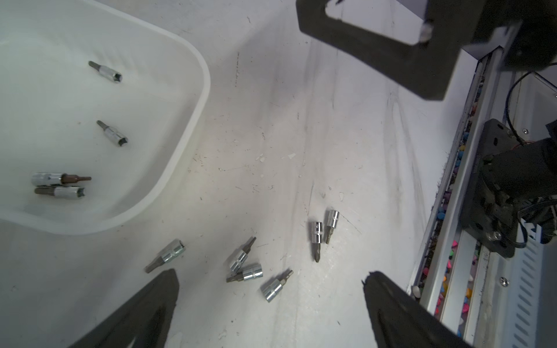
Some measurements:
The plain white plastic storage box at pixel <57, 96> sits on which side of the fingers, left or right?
left
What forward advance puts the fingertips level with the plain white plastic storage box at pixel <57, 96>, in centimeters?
14.6
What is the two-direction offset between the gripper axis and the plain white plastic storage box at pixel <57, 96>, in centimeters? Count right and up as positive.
-21.9, 6.3
